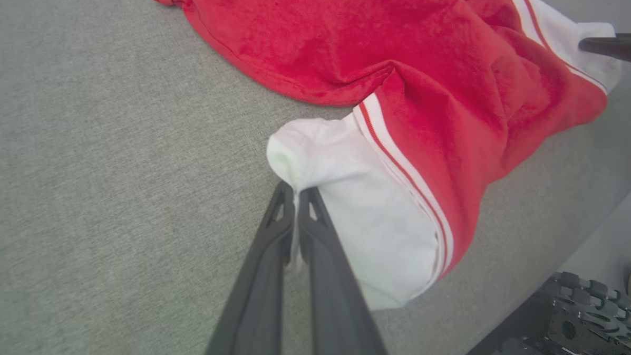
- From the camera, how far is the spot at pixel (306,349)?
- 6.1 inches
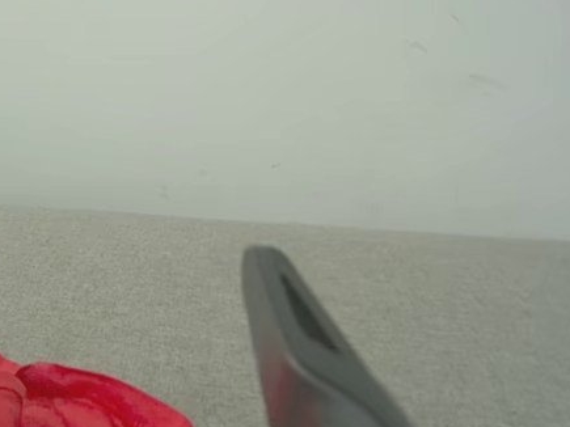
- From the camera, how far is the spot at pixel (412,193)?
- 26.1 inches
